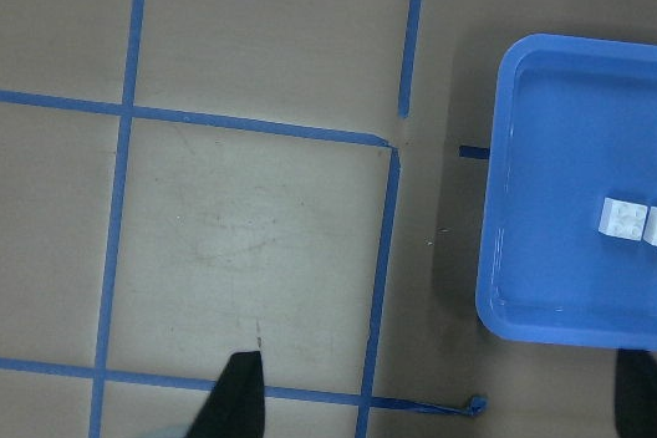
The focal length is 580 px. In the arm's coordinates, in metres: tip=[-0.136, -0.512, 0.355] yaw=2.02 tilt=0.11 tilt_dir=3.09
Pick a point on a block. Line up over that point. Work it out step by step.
Block: pixel (622, 220)
Spot straight below the gripper: (393, 207)
Offset right in the image ≈ 0.202 m
Offset up in the image ≈ -0.014 m
Image right, in the arm's axes = (cos(yaw), sin(yaw)) = (cos(2.02), sin(2.02)) = (-0.434, 0.901)
Image up, in the arm's axes = (-sin(yaw), cos(yaw)) = (-0.901, -0.434)
Move = offset right × image right + offset up × image up = 0.202 × (-0.434, 0.901) + (-0.014) × (-0.901, -0.434) = (-0.075, 0.188) m
Goal = tip + move = (-0.136, -0.512) + (-0.075, 0.188) = (-0.211, -0.324) m
Length of the move = √((-0.075)² + 0.188²) = 0.202 m
Lined up before the move (within 0.02 m)? 0.202 ≥ 0.02, so no
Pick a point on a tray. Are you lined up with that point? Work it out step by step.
Tray: pixel (650, 125)
Spot straight below the gripper: (393, 207)
Offset right in the image ≈ 0.237 m
Offset up in the image ≈ 0.070 m
Image right, in the arm's axes = (cos(yaw), sin(yaw)) = (cos(2.02), sin(2.02)) = (-0.434, 0.901)
Image up, in the arm's axes = (-sin(yaw), cos(yaw)) = (-0.901, -0.434)
Move = offset right × image right + offset up × image up = 0.237 × (-0.434, 0.901) + 0.070 × (-0.901, -0.434) = (-0.166, 0.183) m
Goal = tip + move = (-0.136, -0.512) + (-0.166, 0.183) = (-0.302, -0.329) m
Length of the move = √((-0.166)² + 0.183²) = 0.247 m
Lined up (within 0.02 m)? 0.247 ≥ 0.02, so no
